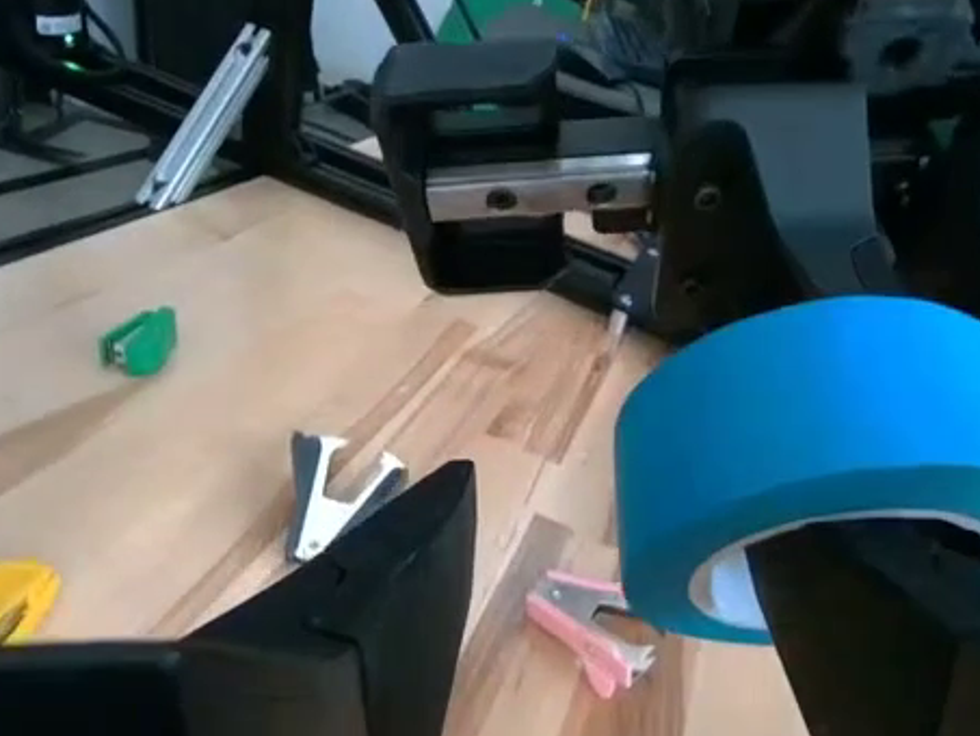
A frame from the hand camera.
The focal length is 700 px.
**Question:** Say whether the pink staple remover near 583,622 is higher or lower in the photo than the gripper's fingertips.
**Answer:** lower

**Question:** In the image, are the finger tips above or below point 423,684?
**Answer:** above

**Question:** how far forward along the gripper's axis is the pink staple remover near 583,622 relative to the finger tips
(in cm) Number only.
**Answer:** 12.4

